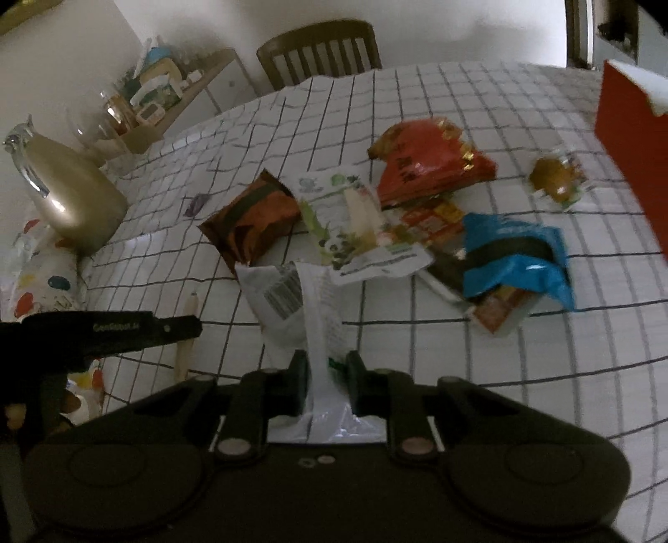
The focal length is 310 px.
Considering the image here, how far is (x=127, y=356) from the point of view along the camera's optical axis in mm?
287

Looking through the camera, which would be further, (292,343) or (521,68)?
(521,68)

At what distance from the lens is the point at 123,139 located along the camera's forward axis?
589mm

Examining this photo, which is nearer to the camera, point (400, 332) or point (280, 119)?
point (400, 332)

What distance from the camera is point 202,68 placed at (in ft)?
2.826

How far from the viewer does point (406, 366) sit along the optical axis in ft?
0.646

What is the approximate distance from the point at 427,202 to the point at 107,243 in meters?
0.517

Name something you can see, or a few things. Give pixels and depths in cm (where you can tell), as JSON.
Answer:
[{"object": "red box", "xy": [634, 138]}, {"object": "red bag", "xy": [425, 158], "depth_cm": 22.3}, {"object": "gold jug", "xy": [75, 200], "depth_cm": 38.5}, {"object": "dark orange bag", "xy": [254, 213], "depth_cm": 26.3}, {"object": "chair", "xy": [321, 45], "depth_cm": 86.2}, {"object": "barcode", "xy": [284, 301], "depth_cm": 16.9}]

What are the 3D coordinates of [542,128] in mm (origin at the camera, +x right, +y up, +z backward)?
(258, 187, -270)

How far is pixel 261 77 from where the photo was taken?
1012 mm

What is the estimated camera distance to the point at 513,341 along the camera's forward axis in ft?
0.588

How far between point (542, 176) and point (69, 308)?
0.572 metres

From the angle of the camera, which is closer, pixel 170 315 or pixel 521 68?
pixel 170 315

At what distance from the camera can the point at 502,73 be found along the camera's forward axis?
0.355m

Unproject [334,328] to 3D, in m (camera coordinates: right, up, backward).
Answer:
(0.003, -0.020, -0.145)

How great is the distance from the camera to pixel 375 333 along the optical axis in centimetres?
21.6

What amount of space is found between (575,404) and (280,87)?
1257mm

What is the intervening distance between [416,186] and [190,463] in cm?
24.1
